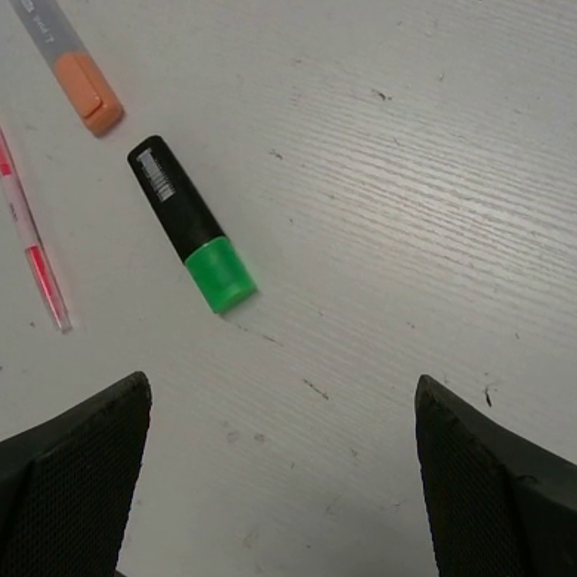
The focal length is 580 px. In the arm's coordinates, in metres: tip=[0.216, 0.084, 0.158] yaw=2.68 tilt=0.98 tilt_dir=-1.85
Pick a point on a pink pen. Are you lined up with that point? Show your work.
Pink pen: at (25, 213)
Where the gripper would land, going straight down: (369, 376)
Gap right in the picture ≈ -0.207 m
Gap up in the picture ≈ 0.095 m
Picture right, in the arm's axes = (cos(yaw), sin(yaw)) = (cos(2.68), sin(2.68)) = (-0.895, 0.445)
Picture up, in the arm's axes = (-sin(yaw), cos(yaw)) = (-0.445, -0.895)
Move = gap right * picture right + gap up * picture up = -0.207 * (-0.895, 0.445) + 0.095 * (-0.445, -0.895) = (0.143, -0.177) m
Goal = tip + move = (0.216, 0.084) + (0.143, -0.177) = (0.359, -0.093) m
Length of the move = sqrt(0.143^2 + (-0.177)^2) = 0.228 m
Lined up (within 0.02 m)? 0.228 >= 0.02, so no
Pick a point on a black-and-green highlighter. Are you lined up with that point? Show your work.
Black-and-green highlighter: at (193, 224)
Where the gripper would land, going straight down: (369, 376)
Gap right in the picture ≈ -0.089 m
Gap up in the picture ≈ 0.078 m
Picture right, in the arm's axes = (cos(yaw), sin(yaw)) = (cos(2.68), sin(2.68)) = (-0.895, 0.445)
Picture up, in the arm's axes = (-sin(yaw), cos(yaw)) = (-0.445, -0.895)
Move = gap right * picture right + gap up * picture up = -0.089 * (-0.895, 0.445) + 0.078 * (-0.445, -0.895) = (0.045, -0.109) m
Goal = tip + move = (0.216, 0.084) + (0.045, -0.109) = (0.261, -0.025) m
Length of the move = sqrt(0.045^2 + (-0.109)^2) = 0.118 m
Lined up (within 0.02 m)? 0.118 >= 0.02, so no
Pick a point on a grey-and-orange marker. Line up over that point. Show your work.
Grey-and-orange marker: at (65, 51)
Where the gripper would land, going straight down: (369, 376)
Gap right in the picture ≈ -0.172 m
Gap up in the picture ≈ 0.185 m
Picture right, in the arm's axes = (cos(yaw), sin(yaw)) = (cos(2.68), sin(2.68)) = (-0.895, 0.445)
Picture up, in the arm's axes = (-sin(yaw), cos(yaw)) = (-0.445, -0.895)
Move = gap right * picture right + gap up * picture up = -0.172 * (-0.895, 0.445) + 0.185 * (-0.445, -0.895) = (0.072, -0.242) m
Goal = tip + move = (0.216, 0.084) + (0.072, -0.242) = (0.288, -0.158) m
Length of the move = sqrt(0.072^2 + (-0.242)^2) = 0.252 m
Lined up before moving (within 0.02 m)? 0.252 >= 0.02, so no
